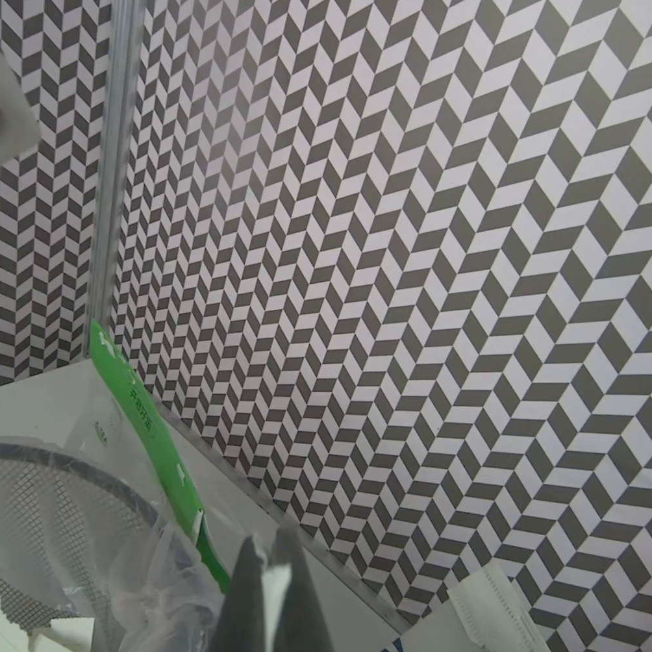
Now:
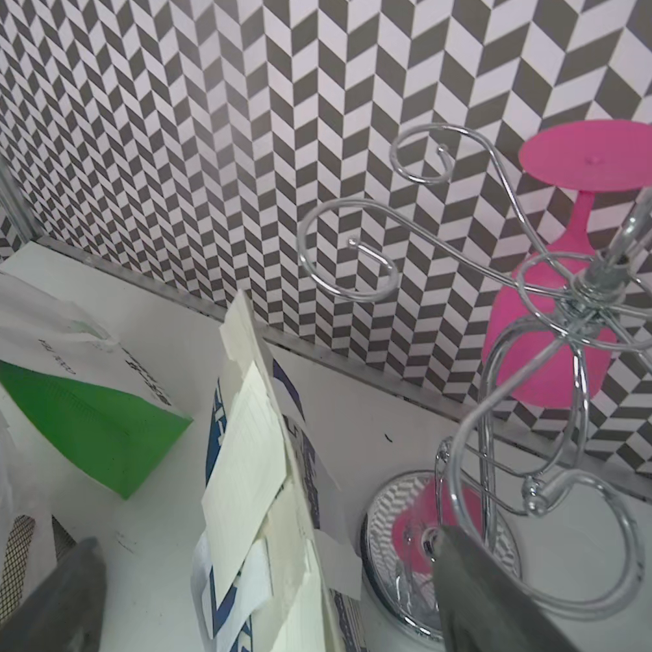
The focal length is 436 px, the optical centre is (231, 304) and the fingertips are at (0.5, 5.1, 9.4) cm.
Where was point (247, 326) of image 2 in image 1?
[503, 605]
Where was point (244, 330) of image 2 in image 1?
[505, 618]
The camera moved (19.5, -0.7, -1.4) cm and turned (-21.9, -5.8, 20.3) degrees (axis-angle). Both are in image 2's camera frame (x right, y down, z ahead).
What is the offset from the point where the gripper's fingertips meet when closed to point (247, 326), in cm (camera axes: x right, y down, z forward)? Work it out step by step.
Same point in image 1: (503, 605)
Lens distortion: small
Corrected for the turn = (503, 605) rotated by (21.9, 5.8, -20.3) degrees = (584, 311)
Parallax in x = 584 − 247 = 337 px
Pixels from centre = 584 − 231 = 353 px
Depth = (focal length × move right − pixels from centre × move ahead) / parallax = (436 × 19.5 − 353 × (-1.4)) / 337 = (8502 − (-494.2)) / 337 = 8996.2 / 337 = 26.7 cm
Right of the camera = (x − centre x) × depth / focal length = (247 − 231) × 26.7 / 436 = 1.0 cm
Down from the camera = (y − centre y) × depth / focal length = (326 − 304) × 26.7 / 436 = 1.3 cm
Offset = (right, down, depth) − fingertips = (1.0, 1.3, 26.7) − (0.5, 5.1, 9.4) = (0.5, -3.8, 17.3) cm
Would closing now pinch that exact spot? no
